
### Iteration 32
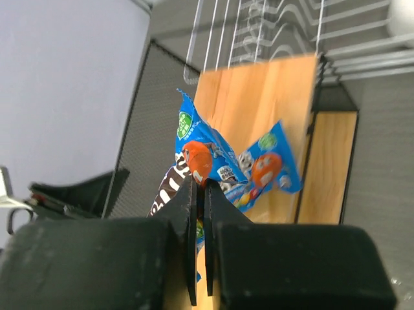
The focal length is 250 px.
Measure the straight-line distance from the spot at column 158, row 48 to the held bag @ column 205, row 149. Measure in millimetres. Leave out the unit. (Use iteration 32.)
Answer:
193

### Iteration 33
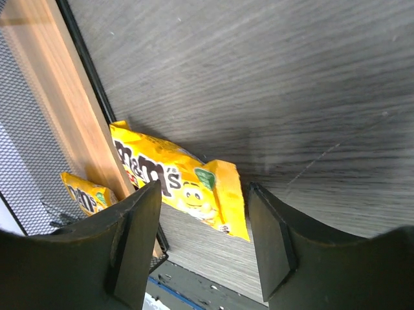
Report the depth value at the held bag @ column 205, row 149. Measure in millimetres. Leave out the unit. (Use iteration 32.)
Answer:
134
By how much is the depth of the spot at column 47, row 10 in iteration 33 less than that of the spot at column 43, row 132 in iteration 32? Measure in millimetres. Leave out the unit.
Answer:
453
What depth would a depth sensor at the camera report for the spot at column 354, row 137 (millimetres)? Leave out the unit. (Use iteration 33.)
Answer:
104
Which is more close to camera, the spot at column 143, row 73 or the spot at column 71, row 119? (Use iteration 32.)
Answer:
spot at column 143, row 73
